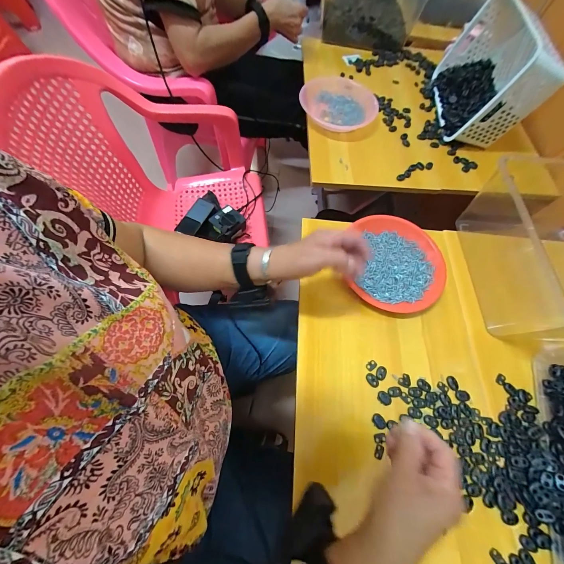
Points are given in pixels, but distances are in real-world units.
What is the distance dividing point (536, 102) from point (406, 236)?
40.0 cm

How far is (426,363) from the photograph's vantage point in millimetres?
422

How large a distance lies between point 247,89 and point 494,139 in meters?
0.822

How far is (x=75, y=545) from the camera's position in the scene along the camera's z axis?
0.146 m

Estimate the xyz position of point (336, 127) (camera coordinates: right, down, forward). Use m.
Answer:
(0.132, -0.371, 0.617)

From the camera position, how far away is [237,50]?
610mm

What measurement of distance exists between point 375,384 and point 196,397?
0.269m

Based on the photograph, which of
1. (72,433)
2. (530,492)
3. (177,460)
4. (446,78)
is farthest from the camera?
(446,78)

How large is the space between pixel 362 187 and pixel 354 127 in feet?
0.508

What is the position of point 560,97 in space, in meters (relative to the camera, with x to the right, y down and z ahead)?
(0.717, -0.475, 0.661)

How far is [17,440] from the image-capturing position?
0.143 m

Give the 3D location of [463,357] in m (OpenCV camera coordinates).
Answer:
(0.306, 0.128, 0.432)

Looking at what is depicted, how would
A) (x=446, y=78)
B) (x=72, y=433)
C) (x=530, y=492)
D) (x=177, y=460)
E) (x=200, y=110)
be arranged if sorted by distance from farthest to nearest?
1. (x=446, y=78)
2. (x=200, y=110)
3. (x=530, y=492)
4. (x=177, y=460)
5. (x=72, y=433)

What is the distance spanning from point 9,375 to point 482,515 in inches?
21.00

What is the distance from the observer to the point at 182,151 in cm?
124.5

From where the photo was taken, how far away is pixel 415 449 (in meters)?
0.262

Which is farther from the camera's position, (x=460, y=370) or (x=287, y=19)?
(x=287, y=19)

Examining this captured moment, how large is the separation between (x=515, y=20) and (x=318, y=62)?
0.469 metres

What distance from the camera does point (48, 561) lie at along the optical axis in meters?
0.134

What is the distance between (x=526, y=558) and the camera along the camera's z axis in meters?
0.329

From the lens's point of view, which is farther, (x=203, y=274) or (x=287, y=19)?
(x=287, y=19)

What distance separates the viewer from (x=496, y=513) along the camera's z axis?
0.345 metres

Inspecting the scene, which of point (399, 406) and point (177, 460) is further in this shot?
point (399, 406)
